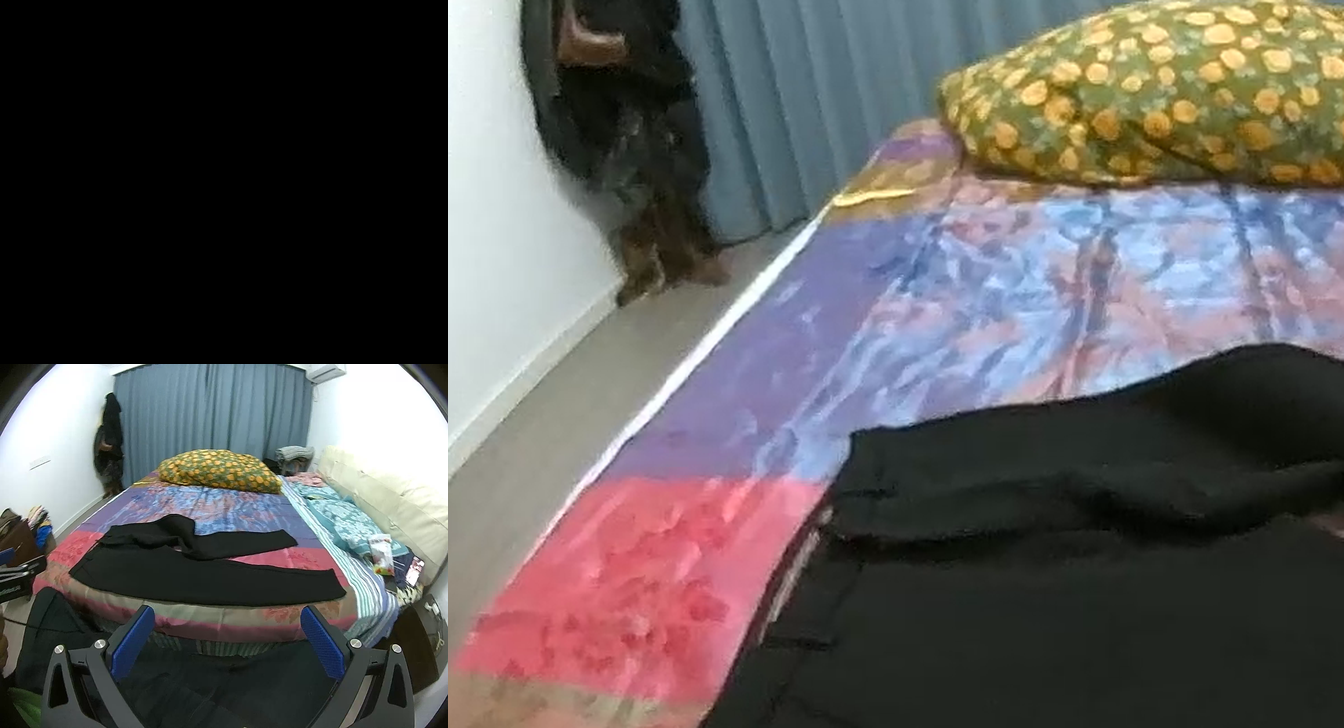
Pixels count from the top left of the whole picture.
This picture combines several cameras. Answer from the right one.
Weighing the spot at pixel 528,593 against the black pants located at 1182,673 for camera distance, the nearer is the black pants located at 1182,673.
Weighing the spotted pillow located at 1265,93 against the spot at pixel 969,603 for camera distance, the nearer is the spot at pixel 969,603.
Weighing the spot at pixel 1165,93 against the spot at pixel 735,410 for camera distance, the nearer is the spot at pixel 735,410.
Weighing the spot at pixel 972,239 against the spot at pixel 1066,285 for camera distance, the nearer is the spot at pixel 1066,285.
The distance between the lens and the spot at pixel 816,86 is 2.745 metres.
The segment joining the spot at pixel 528,593 and the spotted pillow located at 1265,93 has a length of 1.104 metres.
Measured point to point, the spot at pixel 735,410 and the black pants located at 1182,673 are 0.562 metres apart.
